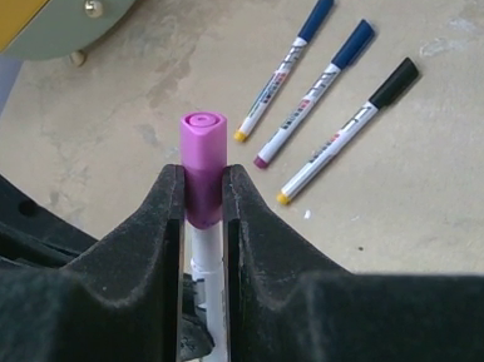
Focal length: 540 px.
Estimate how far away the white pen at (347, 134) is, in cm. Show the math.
Real span ≈ 13.8 cm
Opposite edges: (282, 203), (414, 65)
Apparent span = √((414 - 282)² + (203 - 65)²) = 191 px
Distance = focal length × real span / apparent span = 540 × 13.8 / 191 = 39.0 cm
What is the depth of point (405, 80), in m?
0.382
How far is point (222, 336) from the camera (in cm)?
17.0
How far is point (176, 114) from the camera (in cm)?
51.9
